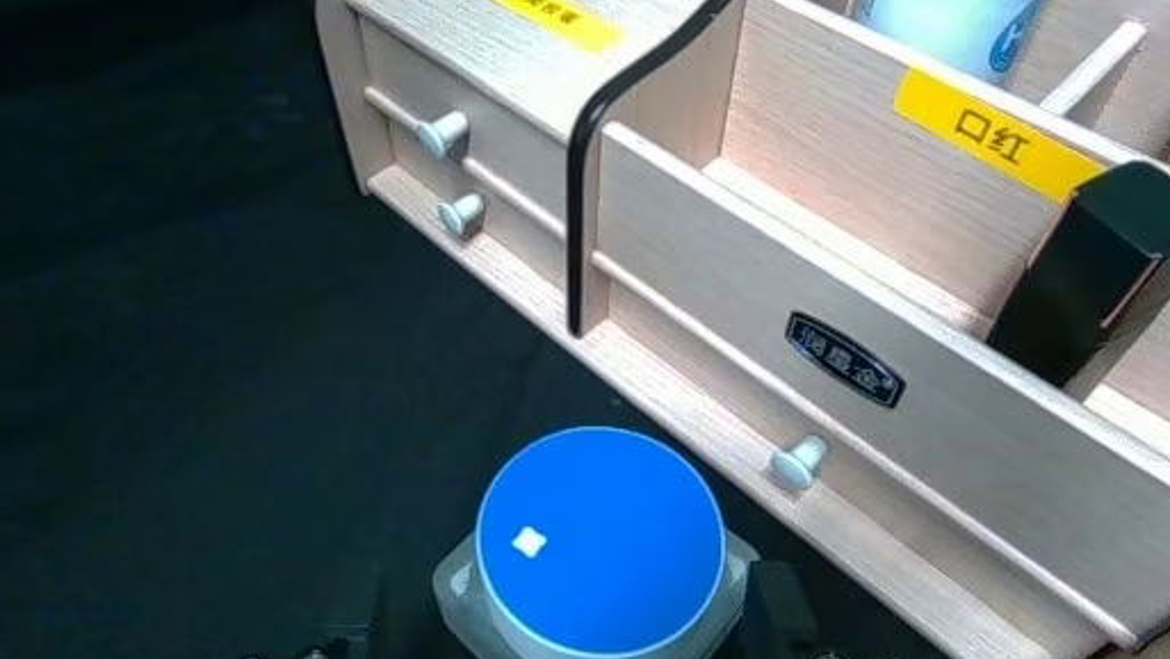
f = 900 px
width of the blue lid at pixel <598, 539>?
Around 2.1 inches across.

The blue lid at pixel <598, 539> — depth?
Approximately 7.6 inches.

